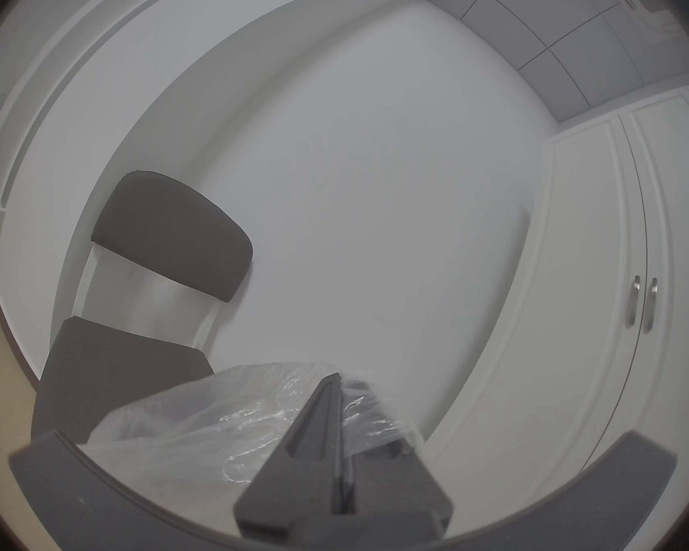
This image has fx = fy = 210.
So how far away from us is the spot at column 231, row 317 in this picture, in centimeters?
I'd say 58.1cm.
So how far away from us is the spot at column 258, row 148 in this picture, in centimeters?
I'd say 57.3cm.
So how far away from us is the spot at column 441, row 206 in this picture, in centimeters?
I'd say 72.5cm.
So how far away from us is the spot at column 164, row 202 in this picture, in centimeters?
I'd say 34.2cm.
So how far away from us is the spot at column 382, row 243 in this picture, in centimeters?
I'd say 67.6cm.
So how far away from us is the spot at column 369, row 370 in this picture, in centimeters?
I'd say 68.8cm.
